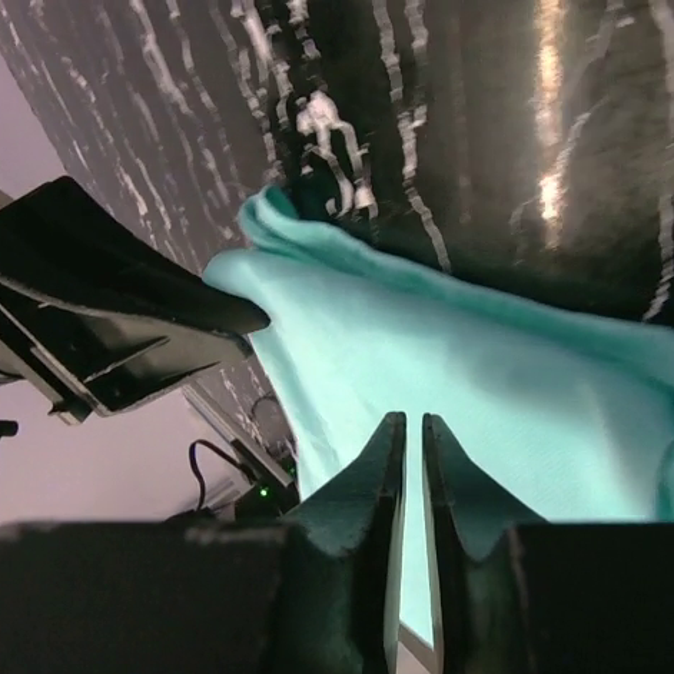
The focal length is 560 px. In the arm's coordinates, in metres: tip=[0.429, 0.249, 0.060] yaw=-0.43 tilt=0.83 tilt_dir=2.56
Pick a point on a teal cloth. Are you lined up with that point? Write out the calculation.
Teal cloth: pixel (603, 418)
Spot straight below the gripper: (481, 372)
Gap right in the image ≈ 0.038 m
Gap up in the image ≈ 0.011 m, ignoring height (the point only appears below the landing spot because of the viewpoint)
Image right, in the arm's axes = (cos(yaw), sin(yaw)) = (cos(-0.43), sin(-0.43)) = (0.909, -0.417)
Image up, in the arm's axes = (-sin(yaw), cos(yaw)) = (0.417, 0.909)
Move = gap right × image right + gap up × image up = 0.038 × (0.909, -0.417) + 0.011 × (0.417, 0.909) = (0.039, -0.006) m
New position = tip + move = (0.429, 0.249) + (0.039, -0.006) = (0.468, 0.243) m
Length of the move = √(0.039² + (-0.006)²) = 0.039 m
Lined up (within 0.02 m)? 0.039 ≥ 0.02, so no
